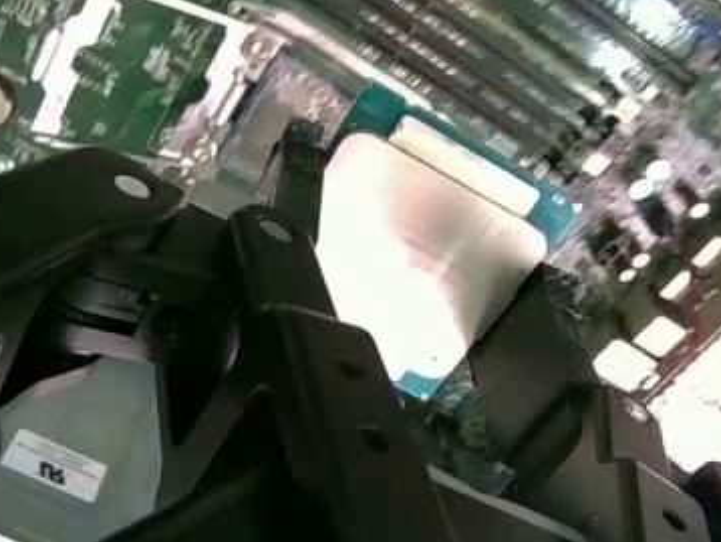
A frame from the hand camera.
For this image, determine the depth of the surface at (x=508, y=188). Answer in centimetres.
Answer:
Somewhere near 14.0 cm.
Find the depth of the surface at (x=65, y=430). Answer in centimetres.
Answer:
25.6 cm from the camera.
Is it the surface at (x=345, y=240) or the surface at (x=37, y=176) that's farther from the camera?
Answer:
The surface at (x=345, y=240) is the farther one.
